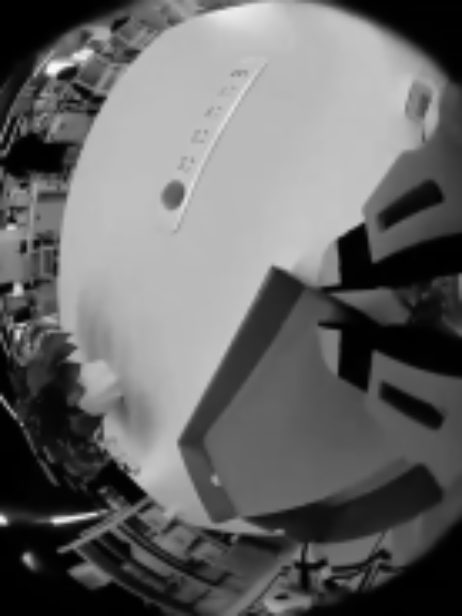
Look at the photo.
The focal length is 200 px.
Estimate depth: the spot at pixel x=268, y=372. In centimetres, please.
18.6 centimeters.

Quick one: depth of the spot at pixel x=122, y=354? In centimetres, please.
37.3 centimeters.

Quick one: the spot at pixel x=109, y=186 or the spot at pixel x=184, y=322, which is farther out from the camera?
The spot at pixel x=109, y=186.

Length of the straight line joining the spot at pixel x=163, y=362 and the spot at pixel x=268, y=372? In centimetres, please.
18.4 centimeters.

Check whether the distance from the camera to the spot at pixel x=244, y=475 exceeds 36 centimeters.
No.

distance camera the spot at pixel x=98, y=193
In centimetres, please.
32.4 centimeters.

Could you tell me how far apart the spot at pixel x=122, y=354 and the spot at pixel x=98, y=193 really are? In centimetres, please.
35.6 centimeters.

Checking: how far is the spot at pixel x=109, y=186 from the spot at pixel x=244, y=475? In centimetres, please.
52.7 centimeters.

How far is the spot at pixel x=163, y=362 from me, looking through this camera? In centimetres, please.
30.0 centimeters.

